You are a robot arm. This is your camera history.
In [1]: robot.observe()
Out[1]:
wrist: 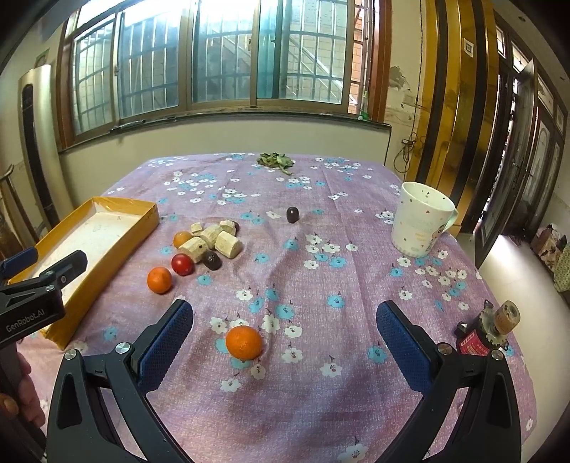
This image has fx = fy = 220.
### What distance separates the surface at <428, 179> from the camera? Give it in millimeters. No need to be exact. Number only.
1175

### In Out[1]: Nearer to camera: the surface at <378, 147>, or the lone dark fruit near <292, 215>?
lone dark fruit near <292, 215>

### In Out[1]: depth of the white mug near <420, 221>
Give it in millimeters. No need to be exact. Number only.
284

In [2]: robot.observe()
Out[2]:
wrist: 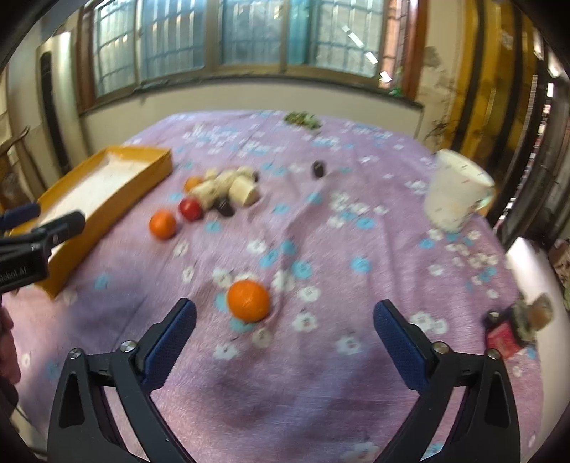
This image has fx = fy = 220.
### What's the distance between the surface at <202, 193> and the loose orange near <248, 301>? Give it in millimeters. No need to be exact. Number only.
153

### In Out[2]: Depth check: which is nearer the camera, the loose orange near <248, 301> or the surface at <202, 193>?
loose orange near <248, 301>

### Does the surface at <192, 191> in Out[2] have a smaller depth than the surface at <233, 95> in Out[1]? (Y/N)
Y.

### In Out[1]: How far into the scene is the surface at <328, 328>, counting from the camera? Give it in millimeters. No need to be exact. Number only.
226

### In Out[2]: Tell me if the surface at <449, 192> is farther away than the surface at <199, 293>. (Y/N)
Y.

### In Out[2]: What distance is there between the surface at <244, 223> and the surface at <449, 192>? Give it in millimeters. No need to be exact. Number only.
279

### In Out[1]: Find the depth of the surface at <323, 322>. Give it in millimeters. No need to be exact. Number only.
232

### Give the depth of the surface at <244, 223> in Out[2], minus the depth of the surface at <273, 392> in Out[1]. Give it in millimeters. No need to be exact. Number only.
90

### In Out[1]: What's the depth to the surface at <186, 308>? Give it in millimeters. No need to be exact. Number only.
96

